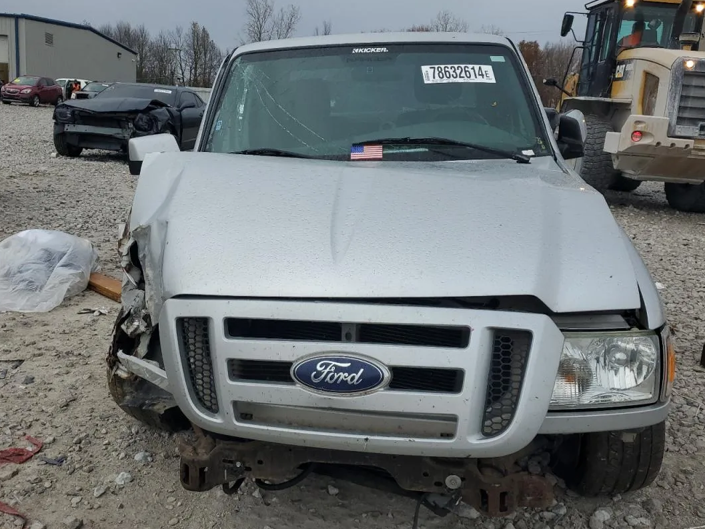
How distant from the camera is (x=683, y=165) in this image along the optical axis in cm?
881

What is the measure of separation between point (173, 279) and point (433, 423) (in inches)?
34.3

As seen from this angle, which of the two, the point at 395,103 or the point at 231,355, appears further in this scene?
the point at 395,103

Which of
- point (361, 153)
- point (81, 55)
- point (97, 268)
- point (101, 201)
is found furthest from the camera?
point (81, 55)

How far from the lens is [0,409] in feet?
10.7

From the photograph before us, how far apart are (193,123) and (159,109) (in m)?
0.60

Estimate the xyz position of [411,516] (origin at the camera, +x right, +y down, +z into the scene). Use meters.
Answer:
(0.22, 0.95, 2.53)

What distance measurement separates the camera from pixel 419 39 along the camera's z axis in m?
3.48

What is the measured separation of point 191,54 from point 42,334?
2016 inches

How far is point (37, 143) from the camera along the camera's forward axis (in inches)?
557

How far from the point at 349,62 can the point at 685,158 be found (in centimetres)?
671

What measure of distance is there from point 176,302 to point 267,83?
1.81 meters

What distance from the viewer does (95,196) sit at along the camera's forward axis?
28.2ft

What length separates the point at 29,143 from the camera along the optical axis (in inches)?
558

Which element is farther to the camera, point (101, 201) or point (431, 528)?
point (101, 201)

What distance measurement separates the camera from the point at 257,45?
144 inches

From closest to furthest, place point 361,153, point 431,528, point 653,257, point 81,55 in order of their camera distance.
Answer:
point 431,528
point 361,153
point 653,257
point 81,55

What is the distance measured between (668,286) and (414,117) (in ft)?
12.4

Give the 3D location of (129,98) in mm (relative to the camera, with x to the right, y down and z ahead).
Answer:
(-3718, -2772, 11322)

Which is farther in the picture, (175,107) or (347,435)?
(175,107)

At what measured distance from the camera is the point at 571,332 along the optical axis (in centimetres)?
189

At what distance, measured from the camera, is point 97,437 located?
3.02 metres

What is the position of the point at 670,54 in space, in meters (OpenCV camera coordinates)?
(4.24, -2.80, 8.95)
